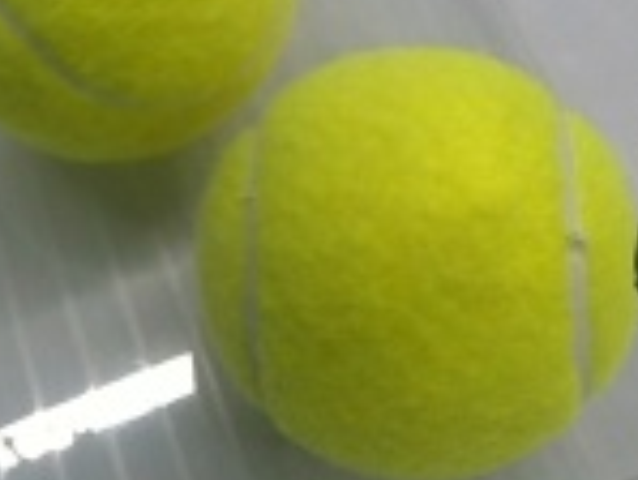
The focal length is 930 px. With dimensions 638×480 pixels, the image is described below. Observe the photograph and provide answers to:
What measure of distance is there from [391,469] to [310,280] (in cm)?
3.4

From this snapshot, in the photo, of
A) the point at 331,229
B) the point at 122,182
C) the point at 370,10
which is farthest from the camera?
the point at 370,10

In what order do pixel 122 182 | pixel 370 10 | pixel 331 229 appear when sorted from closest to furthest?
pixel 331 229
pixel 122 182
pixel 370 10

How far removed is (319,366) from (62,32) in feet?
0.211

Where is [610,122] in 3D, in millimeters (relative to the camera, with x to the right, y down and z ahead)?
(62, -25, 205)

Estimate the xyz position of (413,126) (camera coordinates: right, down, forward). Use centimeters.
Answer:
(1.2, -1.5, 12.6)

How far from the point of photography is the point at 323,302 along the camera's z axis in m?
0.127

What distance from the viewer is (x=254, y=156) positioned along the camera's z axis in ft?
0.441

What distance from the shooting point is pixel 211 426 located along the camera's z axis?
0.169m

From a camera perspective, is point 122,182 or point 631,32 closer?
point 122,182

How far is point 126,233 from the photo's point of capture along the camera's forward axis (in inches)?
7.17

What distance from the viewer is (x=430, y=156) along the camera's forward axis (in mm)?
124

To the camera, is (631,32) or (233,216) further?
(631,32)

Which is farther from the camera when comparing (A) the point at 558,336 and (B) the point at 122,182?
(B) the point at 122,182

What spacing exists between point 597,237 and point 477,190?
20 mm

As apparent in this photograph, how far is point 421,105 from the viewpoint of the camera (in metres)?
0.128

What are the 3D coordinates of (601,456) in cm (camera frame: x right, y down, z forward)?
(5.1, 4.0, 17.7)

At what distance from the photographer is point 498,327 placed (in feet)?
0.418

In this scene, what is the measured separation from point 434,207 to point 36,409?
0.284 ft

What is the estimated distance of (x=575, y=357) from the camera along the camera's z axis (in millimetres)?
135

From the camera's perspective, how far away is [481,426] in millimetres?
135
